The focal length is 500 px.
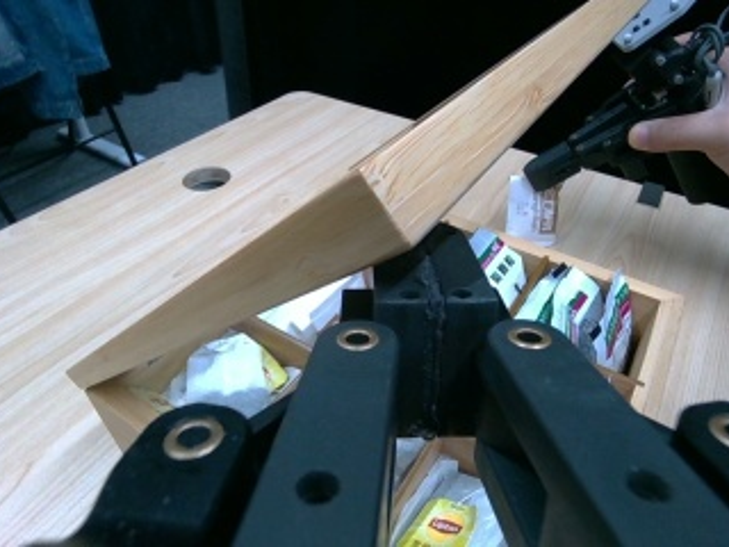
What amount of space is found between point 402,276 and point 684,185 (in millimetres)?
398

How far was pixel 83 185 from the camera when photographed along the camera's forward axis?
1.791 m

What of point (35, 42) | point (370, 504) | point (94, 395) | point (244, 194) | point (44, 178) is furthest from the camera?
point (44, 178)

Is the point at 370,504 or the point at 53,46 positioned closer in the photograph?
the point at 370,504

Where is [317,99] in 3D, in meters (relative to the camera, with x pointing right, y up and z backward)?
(-0.063, 0.238, -0.675)

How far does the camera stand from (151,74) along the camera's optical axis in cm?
240.8

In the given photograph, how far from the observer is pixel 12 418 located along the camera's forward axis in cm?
30.7

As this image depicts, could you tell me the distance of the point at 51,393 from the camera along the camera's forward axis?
32.0cm

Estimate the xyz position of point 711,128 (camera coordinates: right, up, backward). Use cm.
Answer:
(23.0, 9.6, -31.8)

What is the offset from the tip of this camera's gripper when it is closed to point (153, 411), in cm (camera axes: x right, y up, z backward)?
(-10.4, -6.7, -12.0)

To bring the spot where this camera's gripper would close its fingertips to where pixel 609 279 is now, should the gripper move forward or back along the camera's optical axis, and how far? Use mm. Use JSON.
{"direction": "forward", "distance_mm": 181}

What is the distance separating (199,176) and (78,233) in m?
0.132

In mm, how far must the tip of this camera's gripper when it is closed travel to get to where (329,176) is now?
431

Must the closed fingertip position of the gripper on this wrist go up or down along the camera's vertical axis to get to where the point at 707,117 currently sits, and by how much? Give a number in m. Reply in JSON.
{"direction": "up", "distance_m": 0.100}

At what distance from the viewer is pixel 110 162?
6.262 feet

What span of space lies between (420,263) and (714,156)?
33.7 cm

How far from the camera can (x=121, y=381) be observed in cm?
23.8

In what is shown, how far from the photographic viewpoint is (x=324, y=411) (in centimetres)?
6.2

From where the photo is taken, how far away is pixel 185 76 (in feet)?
8.626

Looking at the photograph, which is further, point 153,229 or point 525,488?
point 153,229

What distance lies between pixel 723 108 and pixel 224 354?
35.1cm

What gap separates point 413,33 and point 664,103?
79.0 cm

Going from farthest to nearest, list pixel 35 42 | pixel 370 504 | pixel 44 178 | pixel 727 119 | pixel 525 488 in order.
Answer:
pixel 44 178
pixel 35 42
pixel 727 119
pixel 525 488
pixel 370 504

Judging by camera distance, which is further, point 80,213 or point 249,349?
point 80,213

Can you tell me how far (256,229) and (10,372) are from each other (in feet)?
0.696

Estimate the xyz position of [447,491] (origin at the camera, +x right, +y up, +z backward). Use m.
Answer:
(0.037, -0.095, -0.215)

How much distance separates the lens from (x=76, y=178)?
1.831m
